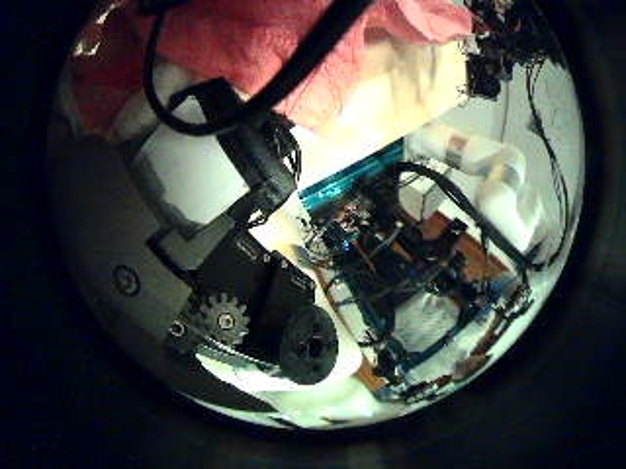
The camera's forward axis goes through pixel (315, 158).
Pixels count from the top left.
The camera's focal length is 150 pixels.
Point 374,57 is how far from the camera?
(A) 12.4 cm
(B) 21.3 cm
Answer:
(B)
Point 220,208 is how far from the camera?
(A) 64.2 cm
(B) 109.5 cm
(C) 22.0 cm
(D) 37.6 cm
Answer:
(C)
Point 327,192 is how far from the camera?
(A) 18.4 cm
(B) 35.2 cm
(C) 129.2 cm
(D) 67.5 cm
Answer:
(B)
